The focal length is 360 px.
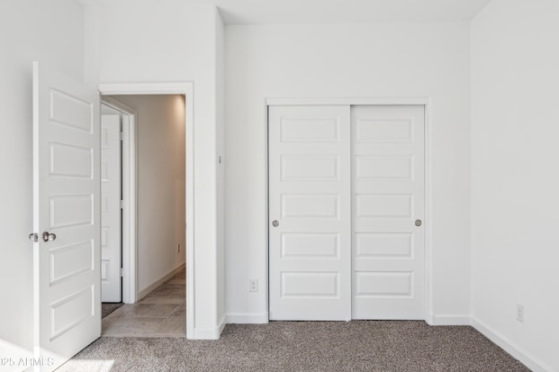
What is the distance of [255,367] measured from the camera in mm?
2452

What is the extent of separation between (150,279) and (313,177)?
8.07ft

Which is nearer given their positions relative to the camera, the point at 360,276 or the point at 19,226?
the point at 19,226

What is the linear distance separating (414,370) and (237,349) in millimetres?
1263

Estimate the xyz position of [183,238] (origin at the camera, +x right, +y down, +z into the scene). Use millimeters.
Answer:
(-1498, 812, 5616)

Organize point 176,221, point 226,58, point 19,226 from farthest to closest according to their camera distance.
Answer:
point 176,221, point 226,58, point 19,226

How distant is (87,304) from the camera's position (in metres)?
2.75

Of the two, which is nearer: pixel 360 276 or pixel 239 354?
pixel 239 354

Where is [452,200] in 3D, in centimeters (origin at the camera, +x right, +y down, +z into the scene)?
(155, 13, 324)

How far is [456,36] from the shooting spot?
325cm

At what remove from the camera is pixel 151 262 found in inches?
174

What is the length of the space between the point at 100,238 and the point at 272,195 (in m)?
1.48

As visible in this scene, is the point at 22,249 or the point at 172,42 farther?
the point at 172,42

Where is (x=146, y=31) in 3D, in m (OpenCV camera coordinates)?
(-1.09, -1.26, 2.97)

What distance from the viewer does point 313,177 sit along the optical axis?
11.0ft

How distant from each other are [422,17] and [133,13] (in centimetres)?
245

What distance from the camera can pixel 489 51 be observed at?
9.74 ft

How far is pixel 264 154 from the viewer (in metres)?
3.29

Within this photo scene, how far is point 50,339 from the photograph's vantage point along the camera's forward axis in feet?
7.68

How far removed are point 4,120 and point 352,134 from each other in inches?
103

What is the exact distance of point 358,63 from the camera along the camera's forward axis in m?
3.27

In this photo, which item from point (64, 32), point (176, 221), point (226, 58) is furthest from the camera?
point (176, 221)

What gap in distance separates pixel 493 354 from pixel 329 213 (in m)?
1.64
